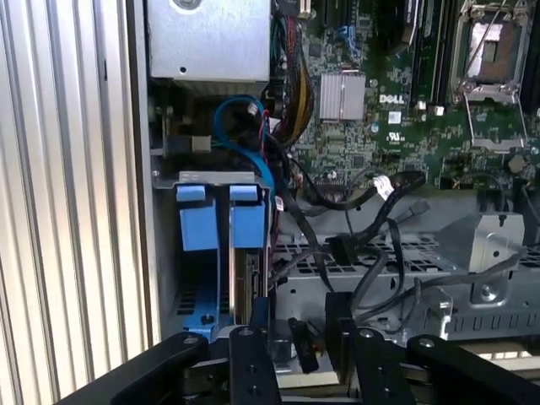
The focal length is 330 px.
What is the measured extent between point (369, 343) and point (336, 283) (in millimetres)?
183

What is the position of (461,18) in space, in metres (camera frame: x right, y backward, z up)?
(0.188, -0.324, 0.184)

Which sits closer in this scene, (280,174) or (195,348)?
(195,348)

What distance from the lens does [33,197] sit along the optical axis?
33.3 centimetres

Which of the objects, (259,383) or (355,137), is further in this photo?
(355,137)

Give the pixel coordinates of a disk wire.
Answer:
[303,342]

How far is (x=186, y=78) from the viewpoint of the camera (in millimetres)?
175

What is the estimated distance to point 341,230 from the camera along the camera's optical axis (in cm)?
36.9

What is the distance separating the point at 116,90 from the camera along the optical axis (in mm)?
321

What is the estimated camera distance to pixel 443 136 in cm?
34.9

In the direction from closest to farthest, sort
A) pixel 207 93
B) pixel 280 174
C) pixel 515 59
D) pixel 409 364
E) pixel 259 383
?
1. pixel 259 383
2. pixel 409 364
3. pixel 207 93
4. pixel 280 174
5. pixel 515 59

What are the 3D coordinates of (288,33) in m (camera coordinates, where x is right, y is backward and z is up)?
(0.013, -0.240, 0.125)

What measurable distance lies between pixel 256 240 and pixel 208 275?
0.13 meters

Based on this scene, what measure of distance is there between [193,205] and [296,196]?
16.8 centimetres

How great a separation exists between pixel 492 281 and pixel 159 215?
29.4cm

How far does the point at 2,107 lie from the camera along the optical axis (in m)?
0.31

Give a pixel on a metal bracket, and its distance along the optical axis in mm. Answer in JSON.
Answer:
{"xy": [485, 245], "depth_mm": 292}

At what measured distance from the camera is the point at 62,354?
372 mm

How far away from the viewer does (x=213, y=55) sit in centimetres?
17.4
